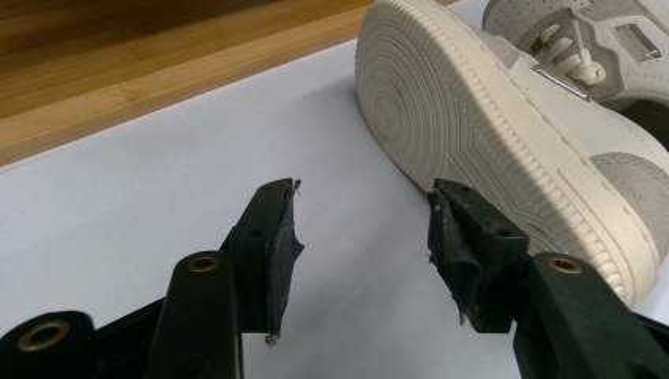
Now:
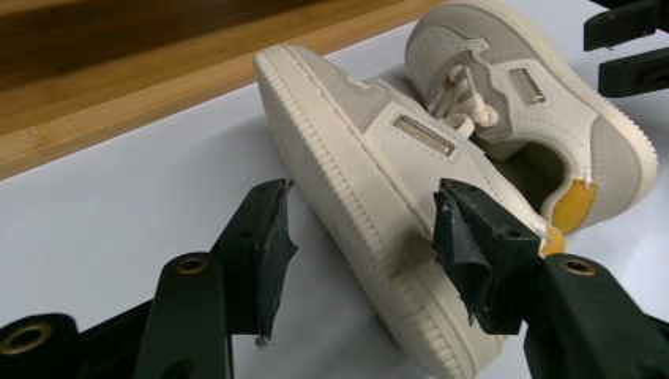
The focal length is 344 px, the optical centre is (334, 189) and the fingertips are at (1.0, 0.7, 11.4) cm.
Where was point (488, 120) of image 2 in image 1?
[595, 77]
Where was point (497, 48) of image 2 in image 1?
[600, 4]
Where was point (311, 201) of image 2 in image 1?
[403, 160]
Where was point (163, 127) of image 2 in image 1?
[245, 87]
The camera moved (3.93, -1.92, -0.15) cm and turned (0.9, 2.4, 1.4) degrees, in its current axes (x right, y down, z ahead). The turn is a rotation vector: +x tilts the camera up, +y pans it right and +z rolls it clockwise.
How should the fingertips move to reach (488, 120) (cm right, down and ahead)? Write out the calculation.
Match in image 1: (595, 77)
Lens distortion: small
Corrected for the turn = (595, 77) rotated by (-0.9, -2.4, -1.4) degrees = (569, 80)
Parallax in x = 569 - 488 = 81 px
Pixels from centre = 569 - 334 = 235 px
Depth = (focal length × move right - pixels from centre × move ahead) / parallax = (344 × 3.93 - 235 × (-0.15)) / 81 = (1351.92 - (-35.25)) / 81 = 1387.17 / 81 = 17.1 cm
Right of the camera = (x - centre x) × depth / focal length = (488 - 334) × 17.1 / 344 = 7.7 cm
Down from the camera = (y - centre y) × depth / focal length = (120 - 189) × 17.1 / 344 = -3.4 cm
Offset = (right, down, depth) - fingertips = (7.7, -3.4, 17.1) - (1.0, 0.7, 11.4) = (6.7, -4.1, 5.7) cm
Is that point where the fingertips would close? no
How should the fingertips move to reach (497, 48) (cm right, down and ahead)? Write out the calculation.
Match in image 1: (600, 4)
Lens distortion: small
Corrected for the turn = (600, 4) rotated by (-0.9, -2.4, -1.4) degrees = (571, 10)
Parallax in x = 571 - 497 = 74 px
Pixels from centre = 571 - 334 = 237 px
Depth = (focal length × move right - pixels from centre × move ahead) / parallax = (344 × 3.93 - 237 × (-0.15)) / 74 = (1351.92 - (-35.55)) / 74 = 1387.47 / 74 = 18.7 cm
Right of the camera = (x - centre x) × depth / focal length = (497 - 334) × 18.7 / 344 = 8.9 cm
Down from the camera = (y - centre y) × depth / focal length = (48 - 189) × 18.7 / 344 = -7.7 cm
Offset = (right, down, depth) - fingertips = (8.9, -7.7, 18.7) - (1.0, 0.7, 11.4) = (7.9, -8.4, 7.3) cm
Is that point where the fingertips would close? no
